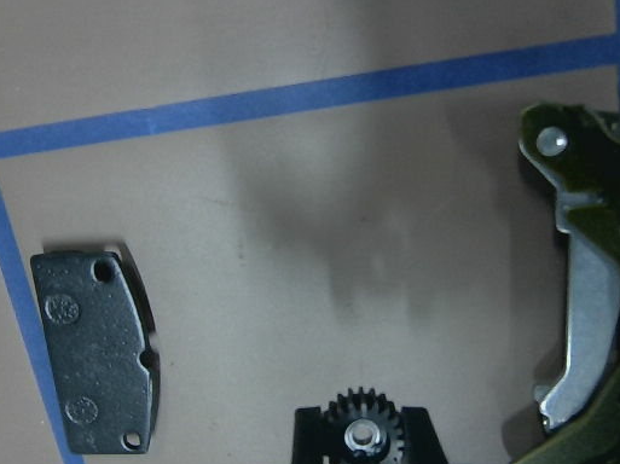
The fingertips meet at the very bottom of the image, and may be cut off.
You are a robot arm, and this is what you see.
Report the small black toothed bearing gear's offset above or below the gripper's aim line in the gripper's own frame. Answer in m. 0.011m up
